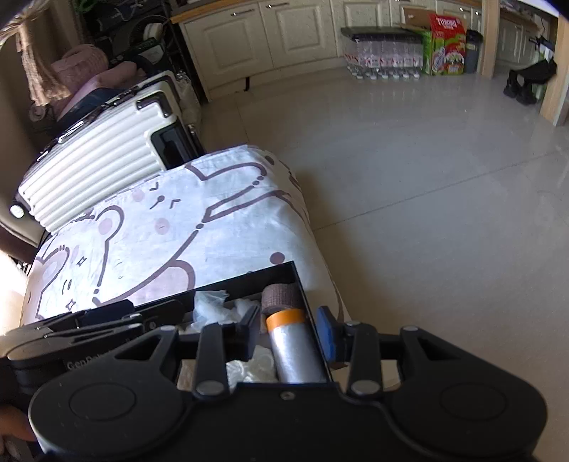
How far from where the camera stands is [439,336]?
0.41 meters

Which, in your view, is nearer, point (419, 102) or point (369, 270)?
point (369, 270)

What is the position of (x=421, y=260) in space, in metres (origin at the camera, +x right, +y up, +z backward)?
(0.273, -0.028, -0.501)

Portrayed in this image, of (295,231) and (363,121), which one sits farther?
(363,121)

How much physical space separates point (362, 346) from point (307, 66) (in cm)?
144.0

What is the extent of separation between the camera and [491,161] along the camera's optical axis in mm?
631

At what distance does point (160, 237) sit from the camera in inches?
16.49

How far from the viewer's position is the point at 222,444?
3.9 cm

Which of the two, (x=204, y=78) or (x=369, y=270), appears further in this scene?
(x=204, y=78)

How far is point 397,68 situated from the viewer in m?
0.99

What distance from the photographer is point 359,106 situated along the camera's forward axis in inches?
35.17

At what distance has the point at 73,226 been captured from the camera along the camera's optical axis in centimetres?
49.9

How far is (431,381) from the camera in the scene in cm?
5.3

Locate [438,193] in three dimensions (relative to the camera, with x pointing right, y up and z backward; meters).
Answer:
(0.378, 0.136, -0.592)

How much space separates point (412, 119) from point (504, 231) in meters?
0.53

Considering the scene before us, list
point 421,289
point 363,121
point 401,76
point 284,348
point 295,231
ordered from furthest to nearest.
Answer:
point 401,76, point 363,121, point 421,289, point 295,231, point 284,348

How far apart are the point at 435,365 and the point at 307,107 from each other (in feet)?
3.49

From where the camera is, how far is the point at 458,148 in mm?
682

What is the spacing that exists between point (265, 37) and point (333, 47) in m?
0.36

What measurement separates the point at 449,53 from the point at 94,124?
1.57 meters

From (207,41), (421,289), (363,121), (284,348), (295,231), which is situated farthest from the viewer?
(207,41)

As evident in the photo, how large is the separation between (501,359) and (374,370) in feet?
1.68

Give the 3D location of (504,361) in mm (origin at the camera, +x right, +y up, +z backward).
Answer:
(411, -221, -346)
